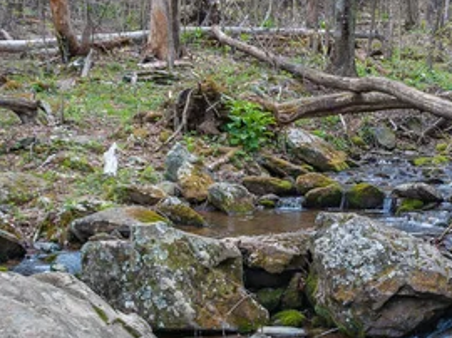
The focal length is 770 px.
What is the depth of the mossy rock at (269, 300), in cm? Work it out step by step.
Edge pixels: (254, 296), (284, 296)
Physical size ≈ 27.2 cm
Apparent size = 284 - 254 = 30 px
Distance from the camera = focal length · physical size / apparent size = 770 · 27.2 / 30 = 698.1 cm
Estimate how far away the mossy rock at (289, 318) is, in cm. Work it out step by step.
Edge pixels: (272, 317), (306, 319)
Physical size ≈ 30.4 cm
Apparent size = √((306 - 272)² + (319 - 317)²) = 34 px
Distance from the camera = focal length · physical size / apparent size = 770 · 30.4 / 34 = 688.5 cm
